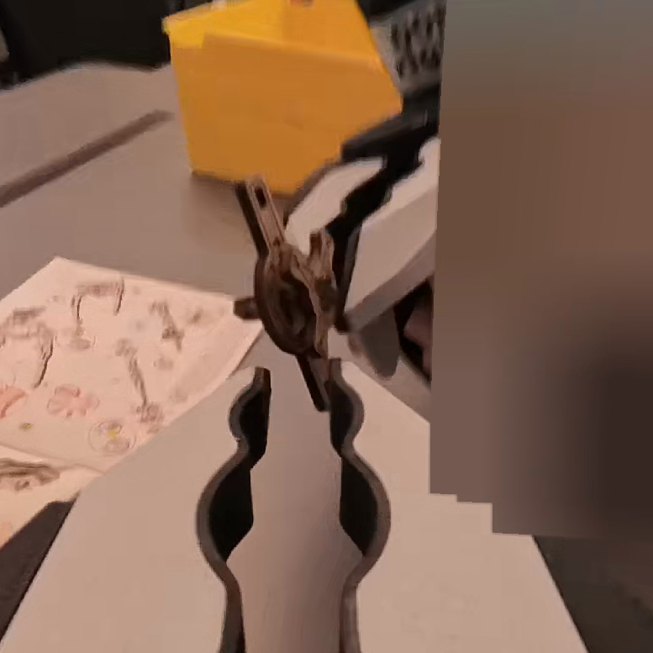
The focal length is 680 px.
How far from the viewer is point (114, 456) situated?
0.28 m

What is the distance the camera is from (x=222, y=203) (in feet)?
1.69

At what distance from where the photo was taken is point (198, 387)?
32.4 cm

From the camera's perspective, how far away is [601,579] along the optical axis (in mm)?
80

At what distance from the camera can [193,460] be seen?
3.96 inches

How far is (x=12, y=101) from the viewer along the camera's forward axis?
0.68 m

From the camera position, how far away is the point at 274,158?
52.2 centimetres

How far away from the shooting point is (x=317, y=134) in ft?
1.64
